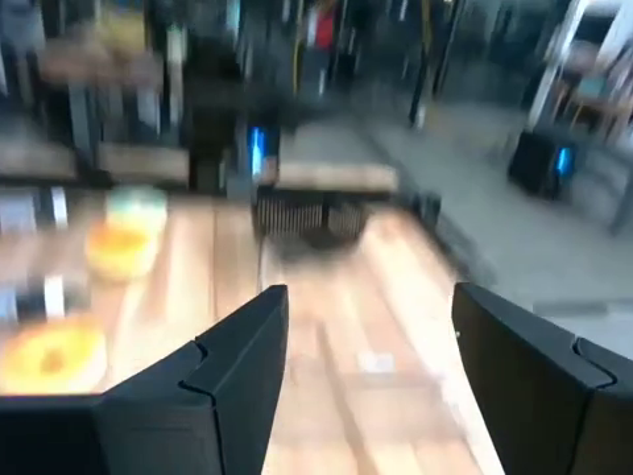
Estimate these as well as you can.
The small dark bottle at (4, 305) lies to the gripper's left.
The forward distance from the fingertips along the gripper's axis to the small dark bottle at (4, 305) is 25.9 cm.
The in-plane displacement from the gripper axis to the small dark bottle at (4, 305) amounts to 33.3 cm to the left and 15.0 cm down.
